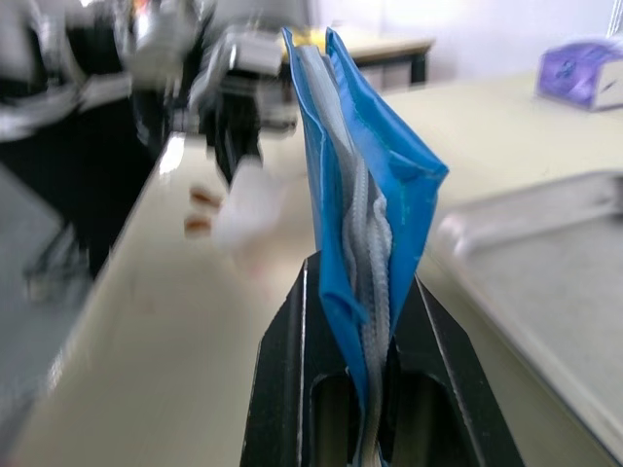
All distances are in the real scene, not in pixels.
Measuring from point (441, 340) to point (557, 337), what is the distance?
17.7 centimetres

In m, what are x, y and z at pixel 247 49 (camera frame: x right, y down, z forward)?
(-0.047, -0.133, 0.280)

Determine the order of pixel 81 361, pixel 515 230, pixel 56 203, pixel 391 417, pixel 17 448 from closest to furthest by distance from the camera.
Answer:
pixel 391 417
pixel 17 448
pixel 81 361
pixel 515 230
pixel 56 203

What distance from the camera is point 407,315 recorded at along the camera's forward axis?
0.067 metres

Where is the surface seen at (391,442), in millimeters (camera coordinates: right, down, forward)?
(13, 36, 64)

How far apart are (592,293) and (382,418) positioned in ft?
0.737

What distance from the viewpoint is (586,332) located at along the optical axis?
0.201 metres

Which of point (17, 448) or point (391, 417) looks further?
point (17, 448)

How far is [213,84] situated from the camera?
29.5 cm

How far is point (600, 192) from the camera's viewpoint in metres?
0.293

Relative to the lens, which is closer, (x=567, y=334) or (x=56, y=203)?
(x=567, y=334)

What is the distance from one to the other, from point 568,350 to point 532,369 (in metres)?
0.026

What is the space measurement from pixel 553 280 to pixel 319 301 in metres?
0.228

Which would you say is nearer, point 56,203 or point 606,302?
point 606,302

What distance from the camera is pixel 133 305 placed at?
0.274 m

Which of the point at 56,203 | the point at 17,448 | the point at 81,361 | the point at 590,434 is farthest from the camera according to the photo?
the point at 56,203

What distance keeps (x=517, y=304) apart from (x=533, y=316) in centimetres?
1.2

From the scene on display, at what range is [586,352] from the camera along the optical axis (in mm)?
189

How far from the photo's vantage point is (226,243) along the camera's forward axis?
28.7cm

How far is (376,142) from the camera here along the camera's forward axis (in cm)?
8.8

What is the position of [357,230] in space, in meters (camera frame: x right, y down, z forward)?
(0.009, 0.000, 0.073)

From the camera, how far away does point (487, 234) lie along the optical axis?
27.9 cm
